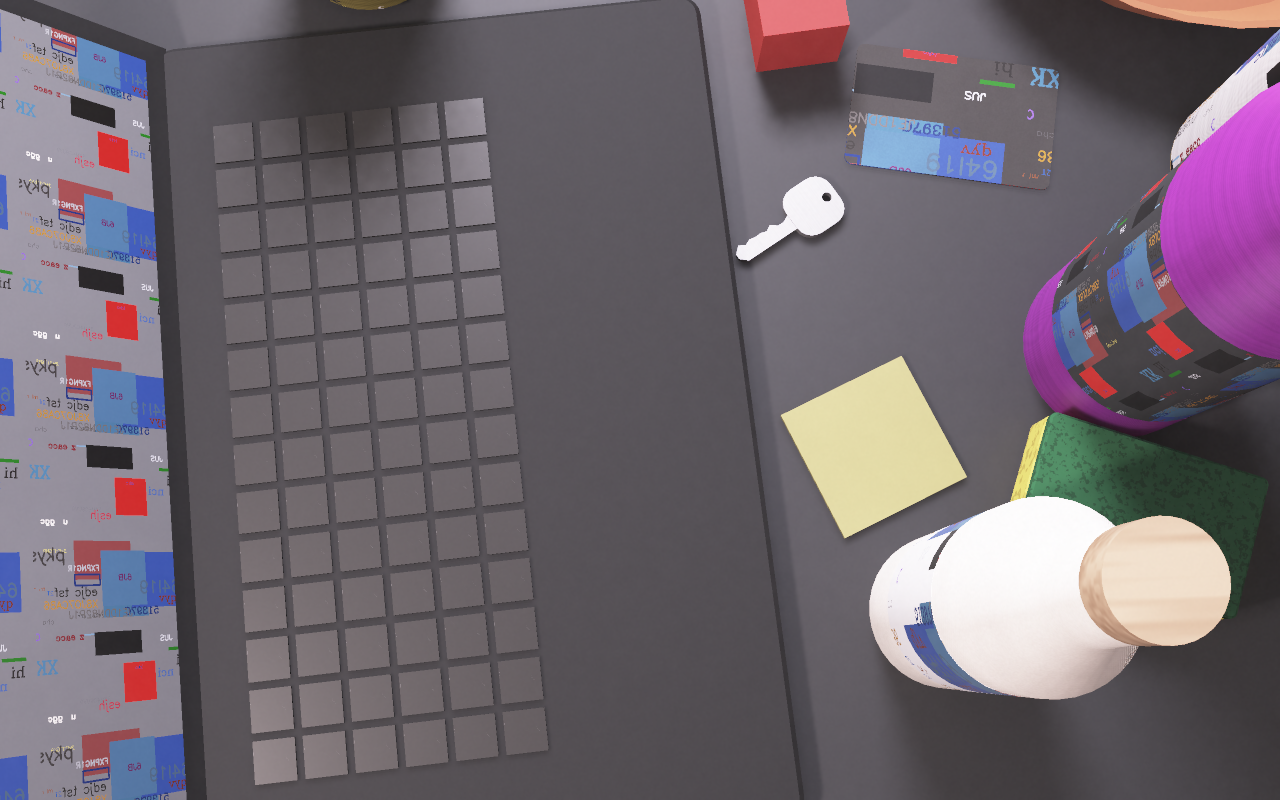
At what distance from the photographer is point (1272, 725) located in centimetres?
54.3

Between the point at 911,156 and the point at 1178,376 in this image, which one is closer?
the point at 1178,376

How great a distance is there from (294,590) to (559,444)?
0.12 metres

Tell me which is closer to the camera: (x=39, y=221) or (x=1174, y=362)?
(x=1174, y=362)

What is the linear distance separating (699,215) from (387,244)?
127mm

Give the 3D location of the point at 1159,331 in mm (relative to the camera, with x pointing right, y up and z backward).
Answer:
(165, 22, -443)

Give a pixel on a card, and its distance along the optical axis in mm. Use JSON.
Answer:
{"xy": [952, 116], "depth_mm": 586}

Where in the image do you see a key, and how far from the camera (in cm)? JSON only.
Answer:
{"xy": [799, 216], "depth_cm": 57.5}

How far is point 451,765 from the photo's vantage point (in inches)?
20.73

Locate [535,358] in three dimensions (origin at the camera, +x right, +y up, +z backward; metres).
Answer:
(-0.042, 0.017, -0.555)

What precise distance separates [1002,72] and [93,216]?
373 mm

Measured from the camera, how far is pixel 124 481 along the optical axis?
0.52 m

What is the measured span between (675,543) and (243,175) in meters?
0.23

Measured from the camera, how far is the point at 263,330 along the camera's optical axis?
0.56m

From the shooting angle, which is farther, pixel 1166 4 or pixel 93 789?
pixel 1166 4

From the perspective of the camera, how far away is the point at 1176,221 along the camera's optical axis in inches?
16.13

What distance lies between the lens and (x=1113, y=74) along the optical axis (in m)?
0.59

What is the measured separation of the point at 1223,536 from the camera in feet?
1.73

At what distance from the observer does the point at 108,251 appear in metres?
0.53
